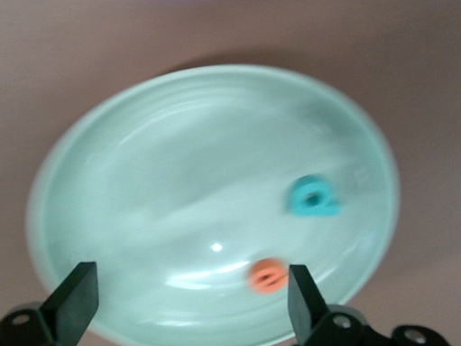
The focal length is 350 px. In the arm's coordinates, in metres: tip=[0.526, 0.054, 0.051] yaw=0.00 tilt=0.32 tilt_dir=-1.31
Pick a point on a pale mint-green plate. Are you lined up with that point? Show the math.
Pale mint-green plate: at (165, 188)
Spot straight below the gripper: (192, 213)
Offset right in the image ≈ -0.014 m
Offset up in the image ≈ 0.019 m
Image right, in the arm's axes = (cos(yaw), sin(yaw)) = (cos(0.00), sin(0.00)) = (1.000, 0.000)
Image up, in the arm's axes = (-sin(yaw), cos(yaw)) = (0.000, 1.000)
Move = offset right · image right + offset up · image up = -0.014 · (1.000, 0.000) + 0.019 · (0.000, 1.000) = (-0.014, 0.019) m
New position = tip + move = (0.526, 0.054) + (-0.014, 0.019) = (0.512, 0.073) m
Length of the move = √((-0.014)² + 0.019²) = 0.024 m
Lined up (within 0.02 m)? 0.024 ≥ 0.02, so no
